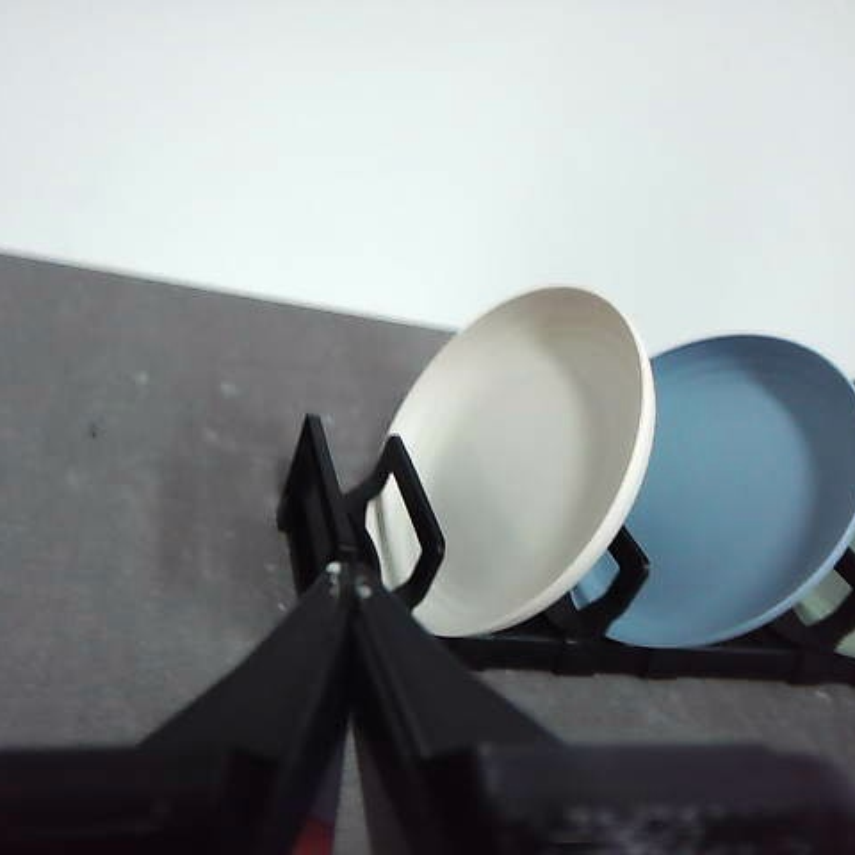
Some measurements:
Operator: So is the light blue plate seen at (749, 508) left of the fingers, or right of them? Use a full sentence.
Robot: The light blue plate is positioned to the gripper's right.
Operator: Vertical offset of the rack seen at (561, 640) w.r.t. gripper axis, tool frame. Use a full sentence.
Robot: On the wrist cam picture, the rack seen at (561, 640) is away from where the fingers aim, vertically, by 198 mm down.
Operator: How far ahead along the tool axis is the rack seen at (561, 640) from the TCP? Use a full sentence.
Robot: The forward offset of the rack seen at (561, 640) from the gripper's fingertips along the gripper's pointing direction is 268 mm.
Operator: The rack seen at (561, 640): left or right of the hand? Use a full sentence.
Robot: The lateral correction needed for the rack seen at (561, 640) is to the right.
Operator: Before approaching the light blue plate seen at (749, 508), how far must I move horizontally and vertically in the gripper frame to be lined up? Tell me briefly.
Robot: It's 225 mm right and 130 mm down.
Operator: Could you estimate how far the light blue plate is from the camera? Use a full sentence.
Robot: In this image, the depth of the light blue plate is roughly 456 mm.
